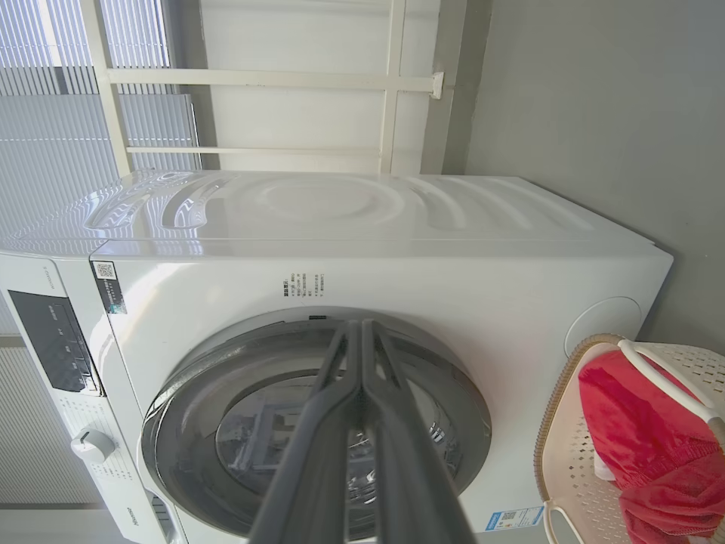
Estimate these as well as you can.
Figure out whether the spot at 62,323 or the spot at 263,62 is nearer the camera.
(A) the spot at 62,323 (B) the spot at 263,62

A

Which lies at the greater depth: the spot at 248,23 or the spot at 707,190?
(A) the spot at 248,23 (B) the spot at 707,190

A

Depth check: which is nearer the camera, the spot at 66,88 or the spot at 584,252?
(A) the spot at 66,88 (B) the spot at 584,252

B

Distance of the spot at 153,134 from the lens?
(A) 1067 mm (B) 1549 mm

A

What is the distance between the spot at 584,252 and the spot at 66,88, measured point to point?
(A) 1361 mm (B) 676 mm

A

